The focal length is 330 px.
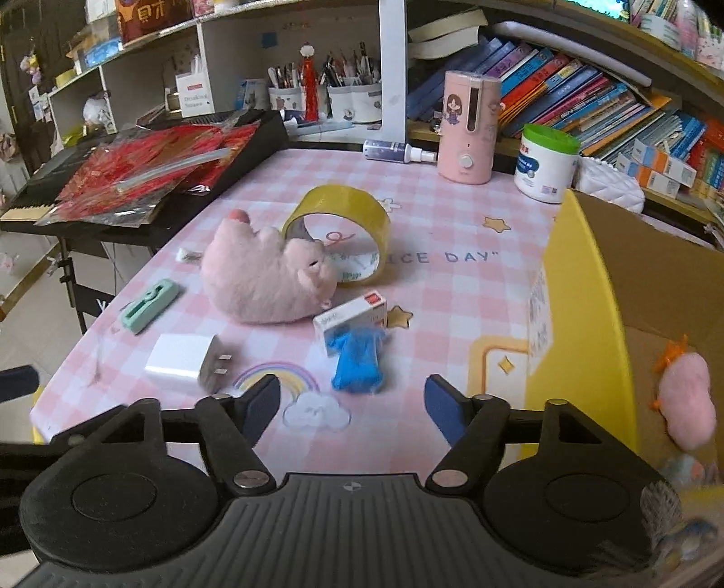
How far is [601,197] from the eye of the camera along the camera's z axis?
1.347 ft

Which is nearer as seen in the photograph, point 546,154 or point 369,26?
point 546,154

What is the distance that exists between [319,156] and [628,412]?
58.4 centimetres

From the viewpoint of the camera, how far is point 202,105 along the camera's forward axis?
0.67m

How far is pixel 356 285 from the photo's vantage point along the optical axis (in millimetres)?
312

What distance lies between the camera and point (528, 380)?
22.9 centimetres

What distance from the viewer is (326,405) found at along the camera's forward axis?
0.758 ft

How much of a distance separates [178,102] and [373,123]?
22.48 inches

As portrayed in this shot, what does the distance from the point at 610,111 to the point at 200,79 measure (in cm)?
89.5

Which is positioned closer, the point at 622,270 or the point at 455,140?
the point at 622,270

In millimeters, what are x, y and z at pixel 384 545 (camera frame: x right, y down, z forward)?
(5, 37, 41)

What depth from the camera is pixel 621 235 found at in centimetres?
20.8

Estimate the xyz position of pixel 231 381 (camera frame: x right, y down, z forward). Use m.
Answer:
(-0.091, 0.063, 0.247)

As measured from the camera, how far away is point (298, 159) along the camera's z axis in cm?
56.1

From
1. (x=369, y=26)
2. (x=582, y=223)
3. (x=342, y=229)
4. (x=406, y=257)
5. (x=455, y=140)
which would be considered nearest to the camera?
(x=582, y=223)

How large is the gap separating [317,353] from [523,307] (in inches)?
7.66

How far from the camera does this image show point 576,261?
178 mm

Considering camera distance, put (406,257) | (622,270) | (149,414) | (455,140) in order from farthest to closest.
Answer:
1. (455,140)
2. (406,257)
3. (622,270)
4. (149,414)

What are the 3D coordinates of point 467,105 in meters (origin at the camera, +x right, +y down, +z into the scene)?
(0.163, -0.267, 0.388)

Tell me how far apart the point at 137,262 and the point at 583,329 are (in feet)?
4.55

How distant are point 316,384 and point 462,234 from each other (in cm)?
24.6

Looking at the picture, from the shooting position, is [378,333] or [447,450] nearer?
[447,450]

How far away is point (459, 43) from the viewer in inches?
16.54
